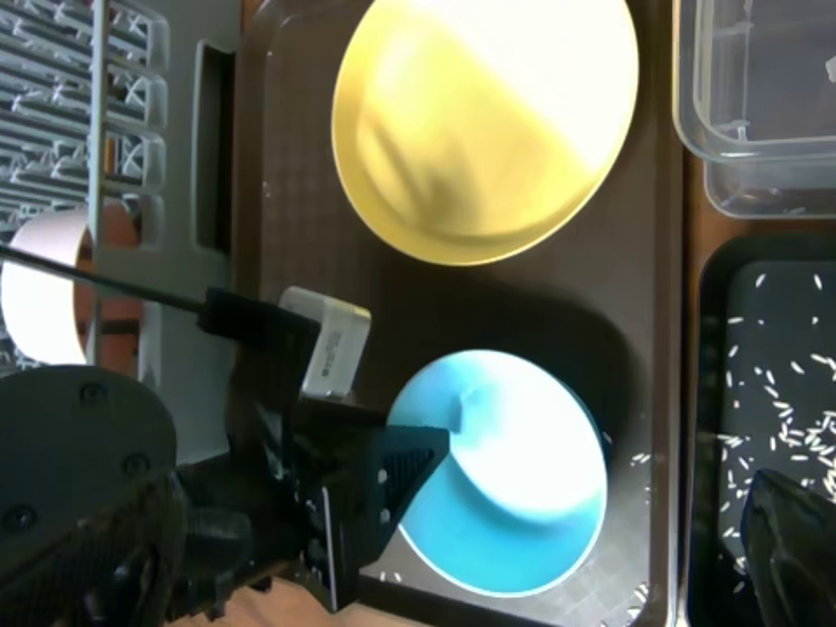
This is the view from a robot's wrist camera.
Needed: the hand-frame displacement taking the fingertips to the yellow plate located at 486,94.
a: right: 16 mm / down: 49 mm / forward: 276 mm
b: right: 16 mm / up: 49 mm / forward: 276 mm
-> b: right: 16 mm / up: 49 mm / forward: 276 mm
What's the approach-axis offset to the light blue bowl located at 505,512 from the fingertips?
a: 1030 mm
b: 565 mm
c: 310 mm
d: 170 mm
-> d: 170 mm
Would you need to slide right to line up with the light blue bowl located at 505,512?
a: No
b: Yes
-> b: Yes
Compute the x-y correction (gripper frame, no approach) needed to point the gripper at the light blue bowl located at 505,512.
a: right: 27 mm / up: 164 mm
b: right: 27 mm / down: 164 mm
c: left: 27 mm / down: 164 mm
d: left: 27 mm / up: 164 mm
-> b: right: 27 mm / down: 164 mm
